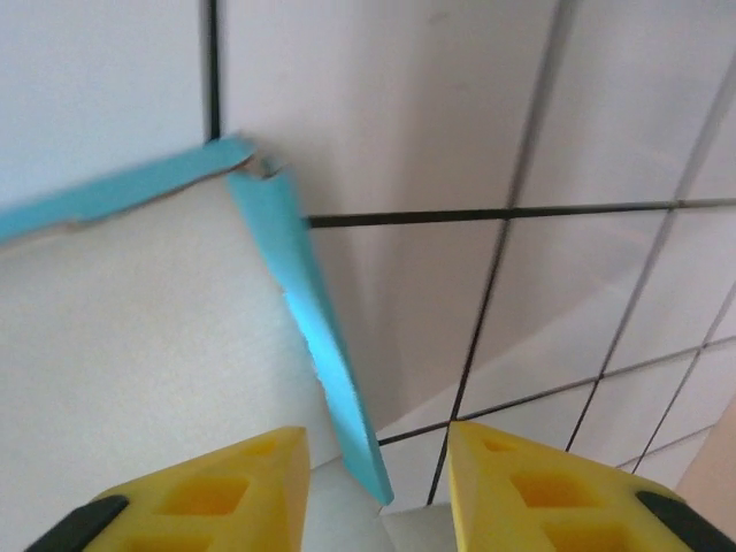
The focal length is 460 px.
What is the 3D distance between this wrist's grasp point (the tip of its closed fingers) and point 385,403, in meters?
0.089

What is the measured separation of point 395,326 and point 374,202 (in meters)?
0.049

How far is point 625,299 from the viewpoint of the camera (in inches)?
8.83

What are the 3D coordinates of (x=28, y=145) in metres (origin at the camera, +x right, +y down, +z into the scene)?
(-0.070, -0.028, 0.093)

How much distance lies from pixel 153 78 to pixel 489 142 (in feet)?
0.317

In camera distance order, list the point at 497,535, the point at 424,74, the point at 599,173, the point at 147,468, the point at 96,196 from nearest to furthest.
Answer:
the point at 497,535 < the point at 96,196 < the point at 424,74 < the point at 147,468 < the point at 599,173

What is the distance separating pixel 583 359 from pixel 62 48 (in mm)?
240

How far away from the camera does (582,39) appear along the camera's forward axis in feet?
0.463

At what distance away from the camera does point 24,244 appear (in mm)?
100

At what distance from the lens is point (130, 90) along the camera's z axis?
96mm

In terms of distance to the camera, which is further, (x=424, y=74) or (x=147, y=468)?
(x=147, y=468)

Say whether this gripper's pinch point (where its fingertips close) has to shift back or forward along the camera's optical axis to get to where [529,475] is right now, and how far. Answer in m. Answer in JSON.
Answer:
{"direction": "back", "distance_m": 0.024}

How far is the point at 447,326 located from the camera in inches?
6.91

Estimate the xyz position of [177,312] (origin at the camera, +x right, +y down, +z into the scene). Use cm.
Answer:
(-5.2, 0.9, 12.4)

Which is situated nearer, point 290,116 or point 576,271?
point 290,116

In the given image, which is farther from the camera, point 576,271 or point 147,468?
point 576,271

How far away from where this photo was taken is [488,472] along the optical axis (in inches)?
2.70

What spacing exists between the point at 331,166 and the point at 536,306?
0.116m

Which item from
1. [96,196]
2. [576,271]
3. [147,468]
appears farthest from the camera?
[576,271]

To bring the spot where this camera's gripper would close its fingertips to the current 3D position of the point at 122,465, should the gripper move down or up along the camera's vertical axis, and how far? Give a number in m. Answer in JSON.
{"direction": "down", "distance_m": 0.023}

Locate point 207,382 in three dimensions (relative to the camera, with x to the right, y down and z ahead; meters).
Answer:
(-0.049, 0.031, 0.139)

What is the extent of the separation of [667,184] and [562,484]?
177 millimetres

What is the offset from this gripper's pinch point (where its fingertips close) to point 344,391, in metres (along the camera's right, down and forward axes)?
(-0.009, 0.001, 0.051)

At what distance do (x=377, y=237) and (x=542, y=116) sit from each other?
0.068m

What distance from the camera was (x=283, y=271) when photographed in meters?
0.126

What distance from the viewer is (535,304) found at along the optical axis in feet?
0.634

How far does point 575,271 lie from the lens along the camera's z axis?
0.642 feet
